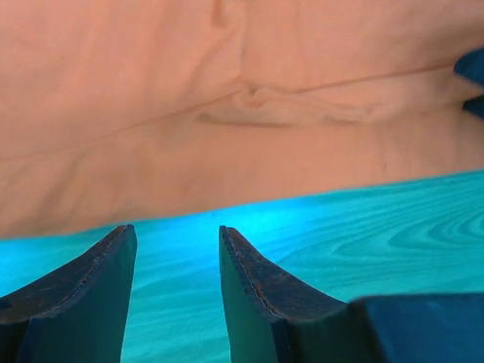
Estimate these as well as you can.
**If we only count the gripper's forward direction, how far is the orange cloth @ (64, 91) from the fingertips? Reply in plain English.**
Depth-wise, along the approach, the orange cloth lies in front of the fingers by 0.08 m.

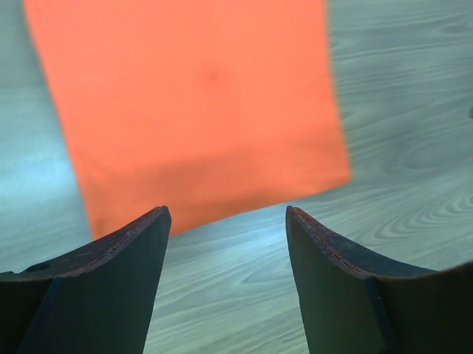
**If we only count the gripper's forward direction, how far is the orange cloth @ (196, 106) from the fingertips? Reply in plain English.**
Depth-wise, along the approach, the orange cloth lies in front of the fingers by 0.13 m.

